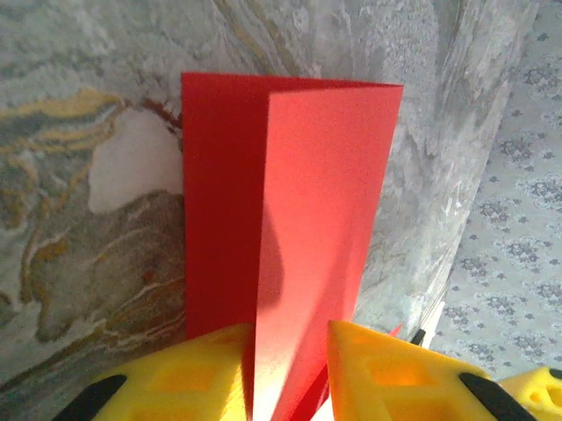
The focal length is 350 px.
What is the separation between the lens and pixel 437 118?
0.714 feet

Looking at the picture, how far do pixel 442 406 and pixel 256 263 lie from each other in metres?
0.04

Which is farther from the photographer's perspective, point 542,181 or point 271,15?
point 542,181

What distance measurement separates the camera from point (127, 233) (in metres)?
0.07

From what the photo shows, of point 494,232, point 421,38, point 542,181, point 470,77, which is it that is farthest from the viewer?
point 494,232

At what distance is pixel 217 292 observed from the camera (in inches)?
2.95

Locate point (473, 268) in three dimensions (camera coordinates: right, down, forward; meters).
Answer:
(0.372, 0.114, 0.674)

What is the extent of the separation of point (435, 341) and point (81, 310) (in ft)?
2.73

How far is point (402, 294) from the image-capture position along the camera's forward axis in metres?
0.31

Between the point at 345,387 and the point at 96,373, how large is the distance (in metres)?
0.05

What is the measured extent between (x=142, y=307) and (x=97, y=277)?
1.4 cm

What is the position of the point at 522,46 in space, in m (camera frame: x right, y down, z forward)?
(0.315, -0.218, 0.451)

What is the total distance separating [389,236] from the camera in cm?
21.4

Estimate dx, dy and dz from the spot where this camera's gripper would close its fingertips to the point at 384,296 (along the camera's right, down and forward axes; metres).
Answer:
(0.072, 0.029, 0.162)

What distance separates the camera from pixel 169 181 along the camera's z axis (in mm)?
69

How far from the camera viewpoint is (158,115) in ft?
0.20

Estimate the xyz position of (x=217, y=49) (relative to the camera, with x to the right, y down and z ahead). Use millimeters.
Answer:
(-13, -32, 68)

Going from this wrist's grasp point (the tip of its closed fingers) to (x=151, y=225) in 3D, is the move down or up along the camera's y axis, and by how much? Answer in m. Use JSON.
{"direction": "up", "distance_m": 0.032}

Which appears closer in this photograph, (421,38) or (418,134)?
(421,38)

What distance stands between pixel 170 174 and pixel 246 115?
0.02 meters

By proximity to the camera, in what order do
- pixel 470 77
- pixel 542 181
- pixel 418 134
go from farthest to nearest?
pixel 542 181
pixel 470 77
pixel 418 134

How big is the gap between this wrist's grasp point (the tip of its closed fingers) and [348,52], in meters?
0.09

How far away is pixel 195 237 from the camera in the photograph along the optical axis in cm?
7.3

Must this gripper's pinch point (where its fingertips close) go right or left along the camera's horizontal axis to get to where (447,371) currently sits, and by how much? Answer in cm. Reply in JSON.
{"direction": "right", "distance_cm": 2.9}

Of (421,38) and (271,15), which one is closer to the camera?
(271,15)

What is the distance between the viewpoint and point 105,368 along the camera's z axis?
0.231ft
